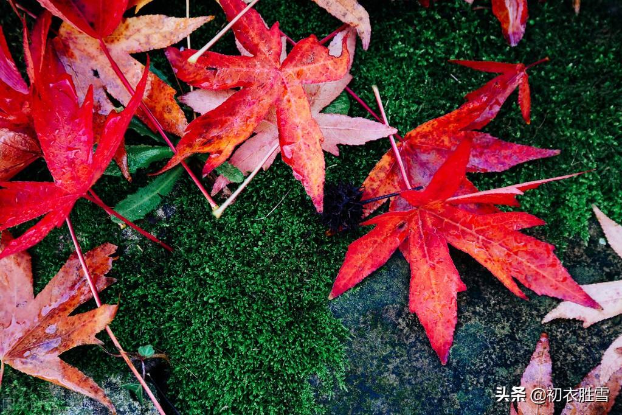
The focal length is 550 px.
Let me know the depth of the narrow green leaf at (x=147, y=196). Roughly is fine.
Approximately 0.30 metres.
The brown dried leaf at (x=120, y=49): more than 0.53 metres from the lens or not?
No.
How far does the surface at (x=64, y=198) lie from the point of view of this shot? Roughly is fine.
Approximately 0.26 metres.
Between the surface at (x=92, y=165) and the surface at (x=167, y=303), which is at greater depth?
The surface at (x=167, y=303).
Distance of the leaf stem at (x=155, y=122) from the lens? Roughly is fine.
Approximately 0.29 metres.
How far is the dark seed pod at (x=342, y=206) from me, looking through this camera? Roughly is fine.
Approximately 0.30 metres.
